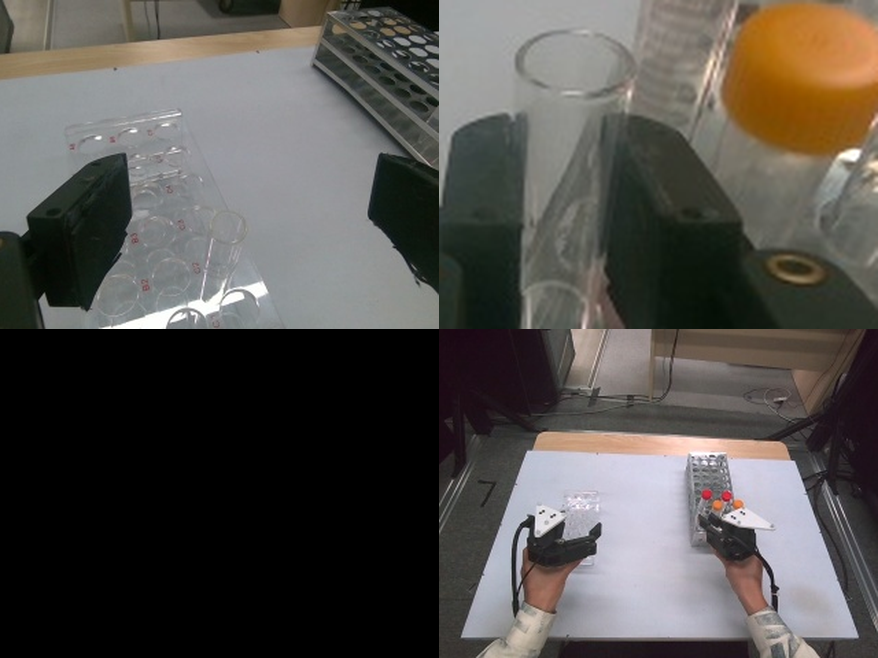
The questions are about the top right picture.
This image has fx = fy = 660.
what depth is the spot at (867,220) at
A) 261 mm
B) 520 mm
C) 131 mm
C
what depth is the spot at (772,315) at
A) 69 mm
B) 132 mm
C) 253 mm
A
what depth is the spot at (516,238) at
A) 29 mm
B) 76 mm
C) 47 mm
B
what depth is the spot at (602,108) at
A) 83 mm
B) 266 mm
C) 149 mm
A
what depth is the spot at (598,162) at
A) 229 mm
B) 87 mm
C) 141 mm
B
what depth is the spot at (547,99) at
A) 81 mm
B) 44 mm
A
